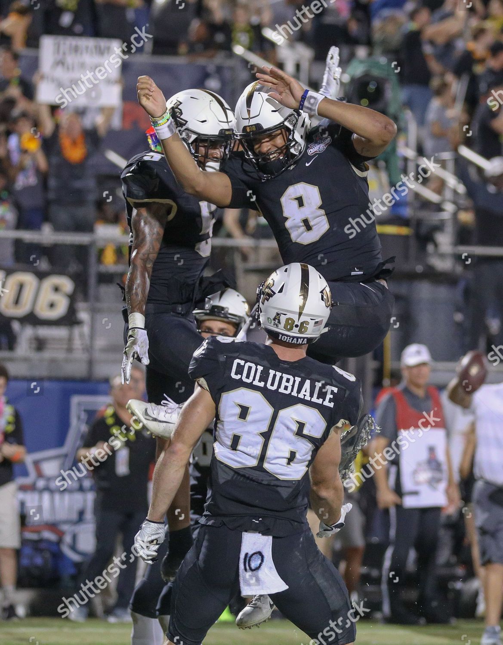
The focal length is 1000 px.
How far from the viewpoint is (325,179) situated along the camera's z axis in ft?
17.5

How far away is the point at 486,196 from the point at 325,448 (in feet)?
21.3

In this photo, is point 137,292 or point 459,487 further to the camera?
point 459,487

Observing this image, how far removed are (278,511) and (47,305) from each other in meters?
5.67

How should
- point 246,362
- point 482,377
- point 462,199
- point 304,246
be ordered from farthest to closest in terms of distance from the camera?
point 462,199 > point 482,377 > point 304,246 > point 246,362

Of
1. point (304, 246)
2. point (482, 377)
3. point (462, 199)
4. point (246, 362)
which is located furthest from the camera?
point (462, 199)

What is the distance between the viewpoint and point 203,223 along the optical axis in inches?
225

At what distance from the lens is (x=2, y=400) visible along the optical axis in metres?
9.37

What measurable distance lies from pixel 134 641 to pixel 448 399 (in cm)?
483

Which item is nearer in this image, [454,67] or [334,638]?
[334,638]

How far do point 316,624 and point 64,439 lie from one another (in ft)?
18.4

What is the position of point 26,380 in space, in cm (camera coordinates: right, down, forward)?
(-216, 56, 964)

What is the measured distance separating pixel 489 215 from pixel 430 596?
3.95 m

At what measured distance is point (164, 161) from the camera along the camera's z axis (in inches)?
217

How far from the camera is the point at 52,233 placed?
10.1 m

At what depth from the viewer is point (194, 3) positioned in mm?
12844

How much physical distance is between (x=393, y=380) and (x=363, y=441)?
5.07 metres

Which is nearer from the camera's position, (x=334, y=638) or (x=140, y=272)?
(x=334, y=638)

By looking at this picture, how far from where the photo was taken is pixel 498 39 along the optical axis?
13.0 m

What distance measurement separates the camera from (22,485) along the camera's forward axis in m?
9.47

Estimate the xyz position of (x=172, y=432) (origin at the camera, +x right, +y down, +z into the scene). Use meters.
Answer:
(-0.37, 0.52, 4.75)

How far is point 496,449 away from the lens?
8.77 meters

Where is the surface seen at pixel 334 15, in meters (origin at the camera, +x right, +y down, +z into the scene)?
(1.13, -4.17, 13.62)
